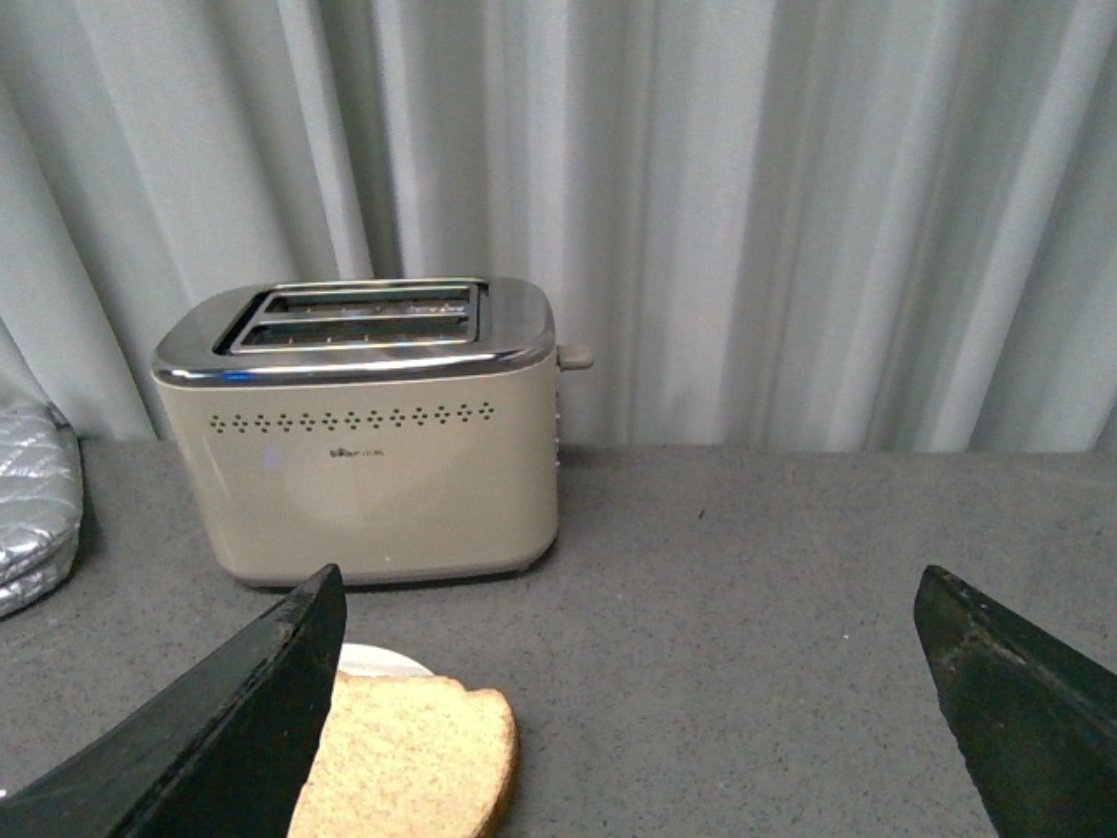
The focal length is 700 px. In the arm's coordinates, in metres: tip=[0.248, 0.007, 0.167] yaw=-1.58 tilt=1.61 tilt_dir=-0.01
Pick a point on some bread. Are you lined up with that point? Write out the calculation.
Bread: pixel (416, 751)
Spot straight below the gripper: below the picture
Gap right in the picture ~ -0.090 m
Gap up in the picture ~ 0.162 m
Picture right, in the arm's axes = (cos(yaw), sin(yaw)) = (cos(-1.58), sin(-1.58)) = (-0.009, -1.000)
Picture up, in the arm's axes = (-sin(yaw), cos(yaw)) = (1.000, -0.009)
Move = gap right * picture right + gap up * picture up = -0.090 * (-0.009, -1.000) + 0.162 * (1.000, -0.009) = (0.163, 0.089) m
Goal = tip + move = (0.248, 0.007) + (0.163, 0.089) = (0.411, 0.096) m
Distance to move = sqrt(0.163**2 + 0.089**2) = 0.186 m
Lined up (within 0.02 m)? 0.186 >= 0.02, so no
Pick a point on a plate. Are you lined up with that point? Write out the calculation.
Plate: pixel (370, 662)
Spot straight below the gripper: below the picture
Gap right in the picture ~ -0.132 m
Gap up in the picture ~ 0.232 m
Picture right, in the arm's axes = (cos(yaw), sin(yaw)) = (cos(-1.58), sin(-1.58)) = (-0.009, -1.000)
Picture up, in the arm's axes = (-sin(yaw), cos(yaw)) = (1.000, -0.009)
Move = gap right * picture right + gap up * picture up = -0.132 * (-0.009, -1.000) + 0.232 * (1.000, -0.009) = (0.233, 0.130) m
Goal = tip + move = (0.248, 0.007) + (0.233, 0.130) = (0.481, 0.137) m
Distance to move = sqrt(0.233**2 + 0.130**2) = 0.267 m
Lined up (within 0.02 m)? 0.267 >= 0.02, so no
